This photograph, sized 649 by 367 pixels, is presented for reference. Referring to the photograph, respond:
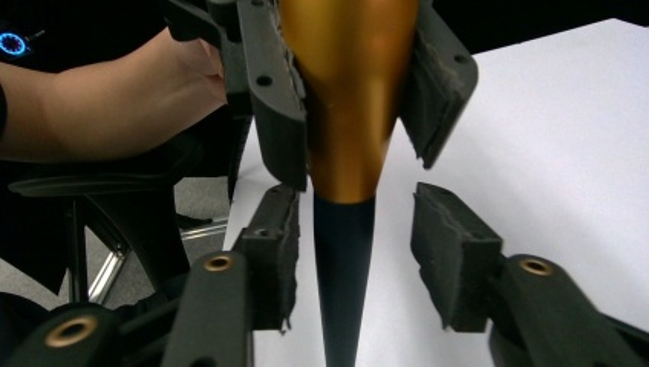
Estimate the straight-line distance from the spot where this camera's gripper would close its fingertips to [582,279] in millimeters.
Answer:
162

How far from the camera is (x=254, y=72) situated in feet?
0.213

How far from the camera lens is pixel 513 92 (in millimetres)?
354

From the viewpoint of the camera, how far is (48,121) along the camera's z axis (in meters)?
0.290

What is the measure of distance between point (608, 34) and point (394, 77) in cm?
49.6

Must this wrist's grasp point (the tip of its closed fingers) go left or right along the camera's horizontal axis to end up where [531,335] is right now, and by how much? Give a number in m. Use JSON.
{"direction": "right", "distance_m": 0.025}

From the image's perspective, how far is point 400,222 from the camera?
249 millimetres

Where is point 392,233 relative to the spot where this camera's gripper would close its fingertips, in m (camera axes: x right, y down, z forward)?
(0.041, 0.030, 0.131)

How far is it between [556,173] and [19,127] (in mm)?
433

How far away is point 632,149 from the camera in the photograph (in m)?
0.253

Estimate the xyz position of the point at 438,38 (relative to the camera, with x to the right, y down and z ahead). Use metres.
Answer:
(0.026, -0.032, 0.074)

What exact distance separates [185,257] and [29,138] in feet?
0.779

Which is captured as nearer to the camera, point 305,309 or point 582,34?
point 305,309

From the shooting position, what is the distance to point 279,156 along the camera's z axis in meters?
0.066

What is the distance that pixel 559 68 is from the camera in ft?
1.218

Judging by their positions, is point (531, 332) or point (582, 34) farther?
point (582, 34)

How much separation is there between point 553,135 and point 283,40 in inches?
11.75

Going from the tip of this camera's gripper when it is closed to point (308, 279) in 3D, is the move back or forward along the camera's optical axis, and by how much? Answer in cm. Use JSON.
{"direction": "forward", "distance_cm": 11.6}

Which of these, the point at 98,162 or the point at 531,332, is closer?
the point at 531,332

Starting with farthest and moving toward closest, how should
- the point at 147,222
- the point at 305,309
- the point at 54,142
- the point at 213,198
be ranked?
1. the point at 213,198
2. the point at 147,222
3. the point at 54,142
4. the point at 305,309

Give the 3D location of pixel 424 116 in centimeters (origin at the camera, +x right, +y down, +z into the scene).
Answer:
(2.2, -1.5, 7.4)

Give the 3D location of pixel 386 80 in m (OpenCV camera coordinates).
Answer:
(0.014, -0.023, 0.073)

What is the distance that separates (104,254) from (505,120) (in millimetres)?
1254

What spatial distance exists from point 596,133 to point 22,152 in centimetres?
49.2

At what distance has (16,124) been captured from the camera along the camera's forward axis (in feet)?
0.895

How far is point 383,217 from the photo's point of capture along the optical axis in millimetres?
256

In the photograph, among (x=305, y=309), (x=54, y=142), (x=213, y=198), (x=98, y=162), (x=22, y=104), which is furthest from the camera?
(x=213, y=198)
